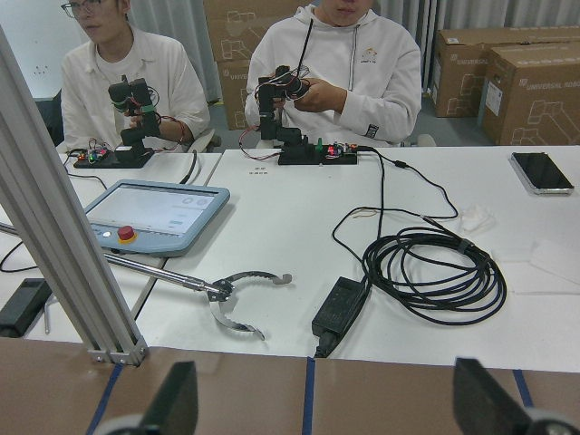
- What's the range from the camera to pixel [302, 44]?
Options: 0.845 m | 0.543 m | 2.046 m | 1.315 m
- 1.315 m
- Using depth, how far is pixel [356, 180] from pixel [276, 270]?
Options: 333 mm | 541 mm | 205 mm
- 333 mm
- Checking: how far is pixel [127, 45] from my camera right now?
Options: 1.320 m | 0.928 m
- 1.320 m
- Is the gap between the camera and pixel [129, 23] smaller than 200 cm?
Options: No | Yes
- Yes
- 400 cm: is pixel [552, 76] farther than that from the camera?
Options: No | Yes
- No
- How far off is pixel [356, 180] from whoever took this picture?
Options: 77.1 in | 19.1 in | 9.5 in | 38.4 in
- 38.4 in
